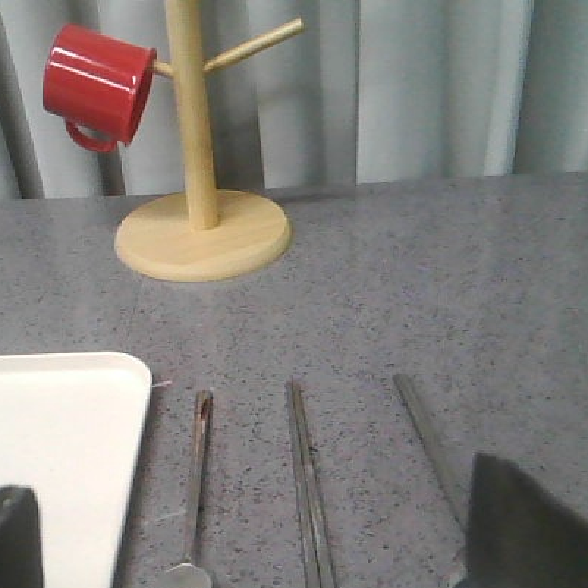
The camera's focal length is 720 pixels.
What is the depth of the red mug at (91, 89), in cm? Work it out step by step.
Actual span ≈ 7.2 cm
Endpoints: (44, 75), (143, 106)
Span in pixels = √((143 - 44)² + (106 - 75)²) = 104 px
Distance from the camera = focal length · actual span / span in pixels = 720 · 7.2 / 104 = 49.8 cm
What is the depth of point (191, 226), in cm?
60.6
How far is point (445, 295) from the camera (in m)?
0.520
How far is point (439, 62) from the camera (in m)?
0.637
